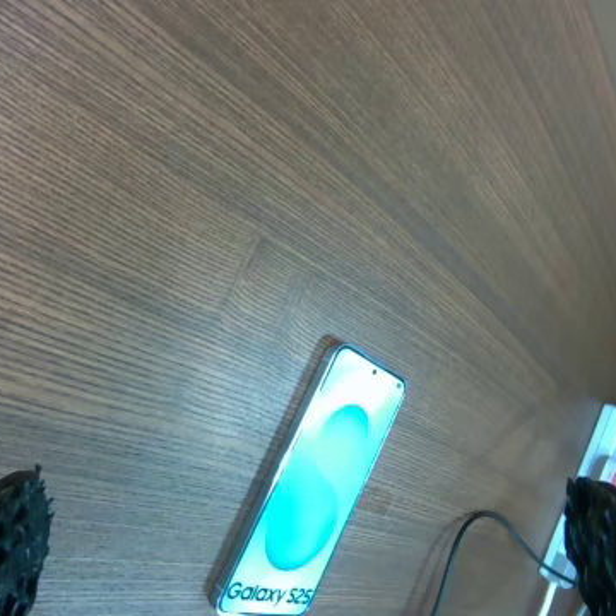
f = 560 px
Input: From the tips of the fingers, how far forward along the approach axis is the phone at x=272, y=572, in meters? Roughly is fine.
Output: 0.13 meters
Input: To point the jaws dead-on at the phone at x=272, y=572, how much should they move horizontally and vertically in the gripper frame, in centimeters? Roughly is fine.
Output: left 2 centimeters, down 18 centimeters
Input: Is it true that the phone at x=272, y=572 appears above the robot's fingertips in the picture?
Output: no
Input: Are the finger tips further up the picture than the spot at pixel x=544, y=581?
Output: yes
